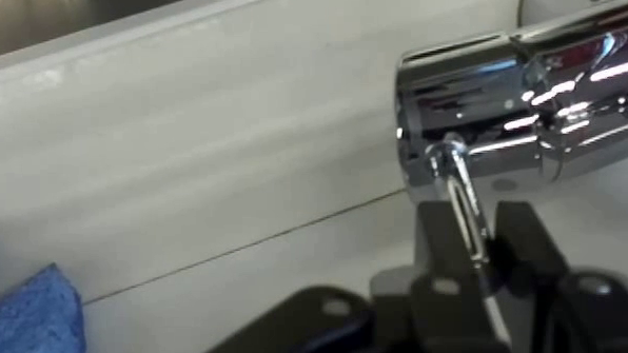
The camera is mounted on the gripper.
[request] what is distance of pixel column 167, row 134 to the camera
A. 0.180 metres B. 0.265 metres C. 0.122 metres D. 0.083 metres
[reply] B. 0.265 metres
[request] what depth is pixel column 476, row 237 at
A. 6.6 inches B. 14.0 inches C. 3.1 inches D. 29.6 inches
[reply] A. 6.6 inches
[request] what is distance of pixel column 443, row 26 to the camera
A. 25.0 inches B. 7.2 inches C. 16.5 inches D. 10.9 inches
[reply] D. 10.9 inches
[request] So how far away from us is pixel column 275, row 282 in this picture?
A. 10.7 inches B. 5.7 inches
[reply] A. 10.7 inches
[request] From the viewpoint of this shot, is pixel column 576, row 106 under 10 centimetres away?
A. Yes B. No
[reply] B. No
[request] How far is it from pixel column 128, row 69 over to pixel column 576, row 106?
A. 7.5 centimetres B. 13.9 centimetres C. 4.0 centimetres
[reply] B. 13.9 centimetres
